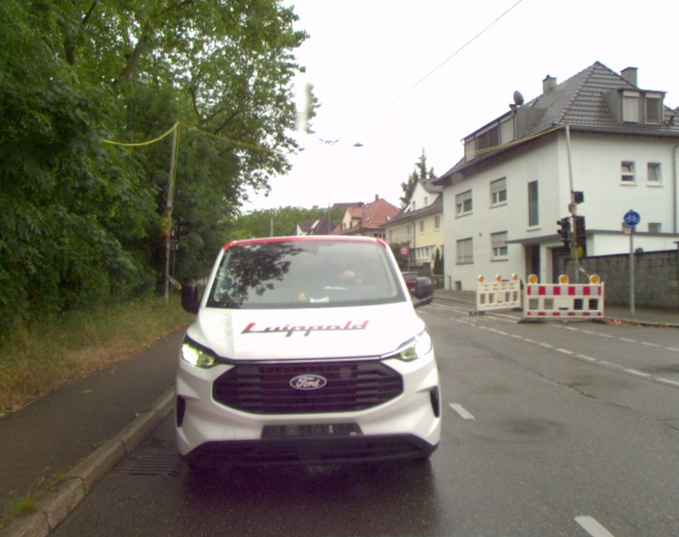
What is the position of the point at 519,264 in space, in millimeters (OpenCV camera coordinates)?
(9238, -196, 27326)

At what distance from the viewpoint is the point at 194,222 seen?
17768 mm

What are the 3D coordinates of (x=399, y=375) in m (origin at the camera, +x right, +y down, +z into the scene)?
(0.41, 0.73, 3.60)

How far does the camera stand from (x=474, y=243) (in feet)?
105

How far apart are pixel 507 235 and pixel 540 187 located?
12.4ft

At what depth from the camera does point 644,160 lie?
986 inches

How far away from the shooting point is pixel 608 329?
13515mm

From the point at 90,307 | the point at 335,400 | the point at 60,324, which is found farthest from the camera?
the point at 90,307

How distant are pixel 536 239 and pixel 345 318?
21.9 meters

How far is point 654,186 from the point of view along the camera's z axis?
82.3 feet

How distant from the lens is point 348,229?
3104 inches

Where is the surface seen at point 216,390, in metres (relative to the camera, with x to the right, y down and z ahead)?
(-0.81, 0.80, 3.43)

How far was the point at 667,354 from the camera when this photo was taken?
9644mm

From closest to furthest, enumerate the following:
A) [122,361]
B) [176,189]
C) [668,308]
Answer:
[122,361], [668,308], [176,189]

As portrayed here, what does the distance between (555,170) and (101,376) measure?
873 inches

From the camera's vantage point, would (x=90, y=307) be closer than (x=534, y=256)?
Yes

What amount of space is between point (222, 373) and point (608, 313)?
1557 cm

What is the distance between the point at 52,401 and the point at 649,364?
358 inches

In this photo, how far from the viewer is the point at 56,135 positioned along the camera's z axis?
583 cm

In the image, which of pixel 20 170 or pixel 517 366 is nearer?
pixel 20 170

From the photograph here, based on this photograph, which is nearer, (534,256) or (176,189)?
(176,189)

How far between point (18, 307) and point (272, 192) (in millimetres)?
21983

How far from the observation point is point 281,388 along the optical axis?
130 inches
